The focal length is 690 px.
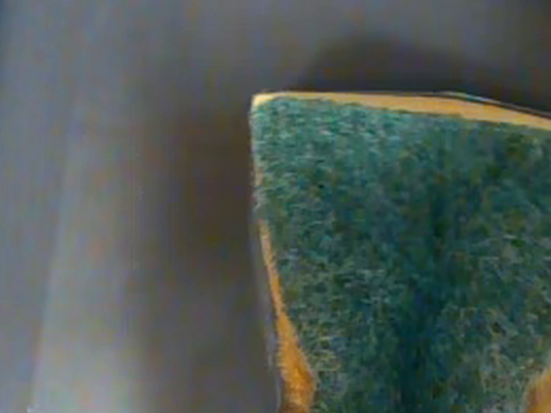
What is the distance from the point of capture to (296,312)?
0.09 meters

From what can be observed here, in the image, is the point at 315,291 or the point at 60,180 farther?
the point at 60,180

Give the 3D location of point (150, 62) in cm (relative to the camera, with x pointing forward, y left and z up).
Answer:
(12.3, 2.0, 2.4)

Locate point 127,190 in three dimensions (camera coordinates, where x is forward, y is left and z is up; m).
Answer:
(0.124, 0.024, 0.003)

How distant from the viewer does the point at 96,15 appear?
0.408 ft

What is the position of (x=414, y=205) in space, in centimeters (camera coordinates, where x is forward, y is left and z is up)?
(8.5, -1.8, 0.0)

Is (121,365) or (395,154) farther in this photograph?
(121,365)

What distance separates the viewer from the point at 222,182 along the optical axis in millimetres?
120

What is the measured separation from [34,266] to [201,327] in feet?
0.10

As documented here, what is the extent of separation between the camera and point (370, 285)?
0.283 feet

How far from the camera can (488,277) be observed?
0.266 ft

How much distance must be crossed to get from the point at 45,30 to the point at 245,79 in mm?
35

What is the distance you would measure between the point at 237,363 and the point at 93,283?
0.03 meters

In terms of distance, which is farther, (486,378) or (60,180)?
(60,180)

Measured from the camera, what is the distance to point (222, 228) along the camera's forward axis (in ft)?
0.40

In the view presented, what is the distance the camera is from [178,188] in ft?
0.40

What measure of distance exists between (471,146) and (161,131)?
58mm

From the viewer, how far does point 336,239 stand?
87 mm

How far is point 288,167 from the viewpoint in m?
0.09
